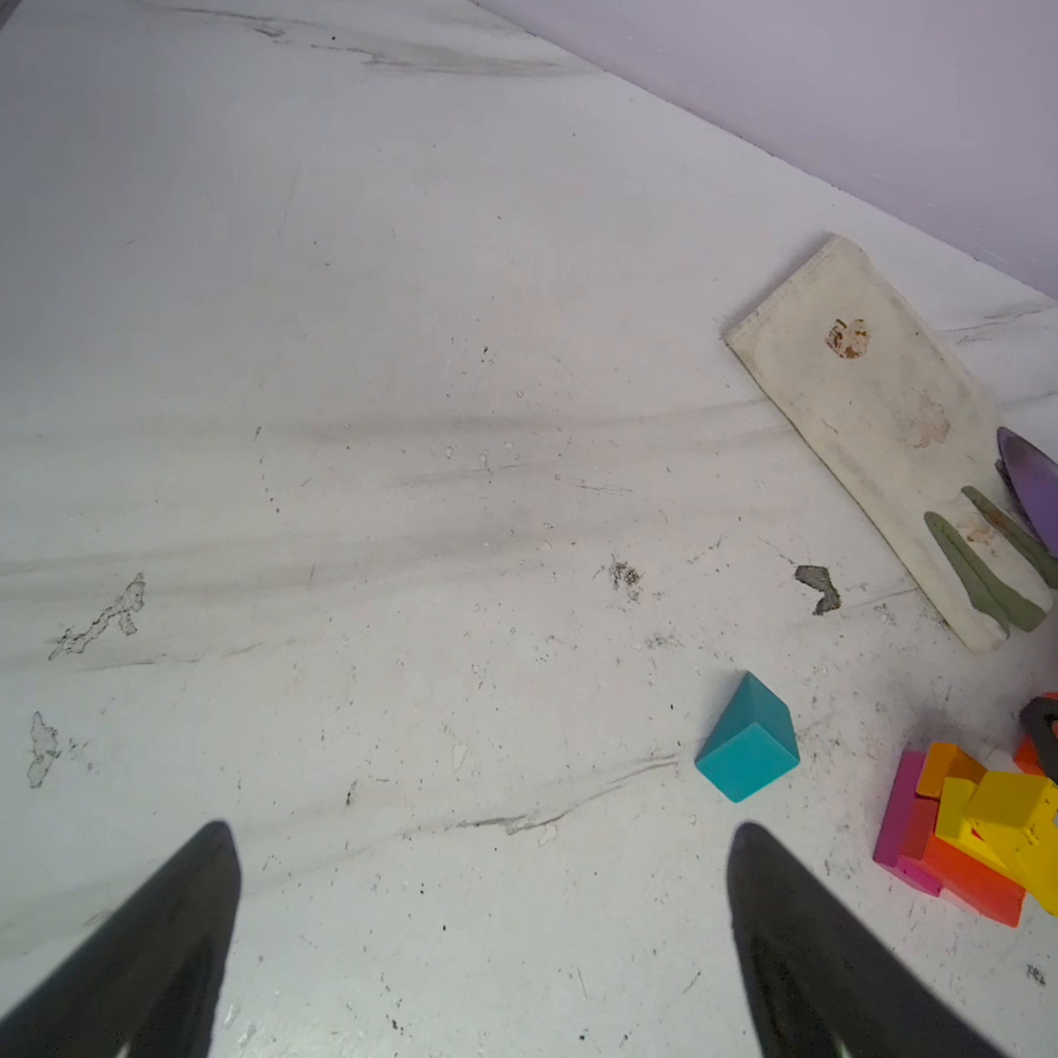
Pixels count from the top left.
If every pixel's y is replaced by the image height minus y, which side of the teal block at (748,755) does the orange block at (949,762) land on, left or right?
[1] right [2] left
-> 1
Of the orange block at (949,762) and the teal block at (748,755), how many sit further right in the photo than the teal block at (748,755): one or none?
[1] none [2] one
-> 2
